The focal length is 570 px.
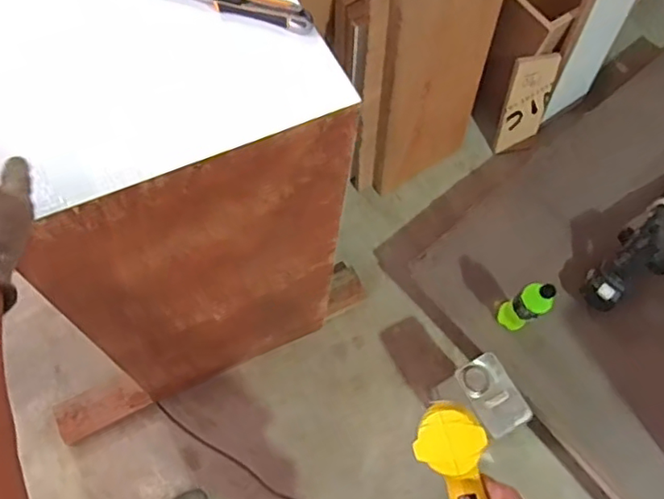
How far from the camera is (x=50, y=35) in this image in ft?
2.24

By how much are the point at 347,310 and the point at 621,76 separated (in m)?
1.12

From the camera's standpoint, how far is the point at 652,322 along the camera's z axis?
4.458ft

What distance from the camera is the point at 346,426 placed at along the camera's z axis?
1383 mm

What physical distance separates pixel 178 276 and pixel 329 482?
28.36 inches

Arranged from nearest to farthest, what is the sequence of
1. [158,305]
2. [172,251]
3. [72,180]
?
[72,180], [172,251], [158,305]

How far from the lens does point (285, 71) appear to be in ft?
2.20

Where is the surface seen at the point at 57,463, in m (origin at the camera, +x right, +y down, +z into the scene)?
(-0.617, 0.482, 1.279)

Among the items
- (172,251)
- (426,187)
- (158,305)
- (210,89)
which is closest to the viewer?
(210,89)

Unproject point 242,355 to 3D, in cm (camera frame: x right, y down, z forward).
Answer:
(-20.1, 23.8, 129.3)

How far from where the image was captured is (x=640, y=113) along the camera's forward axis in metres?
1.70

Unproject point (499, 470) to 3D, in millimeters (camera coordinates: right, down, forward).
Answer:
(391, 517, 1388)

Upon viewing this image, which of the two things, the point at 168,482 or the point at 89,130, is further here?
the point at 168,482

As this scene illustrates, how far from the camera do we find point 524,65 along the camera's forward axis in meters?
1.49

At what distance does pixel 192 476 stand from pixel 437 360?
0.65 meters

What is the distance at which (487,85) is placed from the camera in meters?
1.56

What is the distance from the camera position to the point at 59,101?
0.65 metres

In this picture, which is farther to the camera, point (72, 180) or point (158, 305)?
point (158, 305)

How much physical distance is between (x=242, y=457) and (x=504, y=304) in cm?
70.8

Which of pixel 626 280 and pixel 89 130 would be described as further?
pixel 626 280

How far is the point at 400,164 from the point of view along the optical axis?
160.8cm

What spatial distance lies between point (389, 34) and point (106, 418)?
106.6cm

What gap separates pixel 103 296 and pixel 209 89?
33.8 centimetres
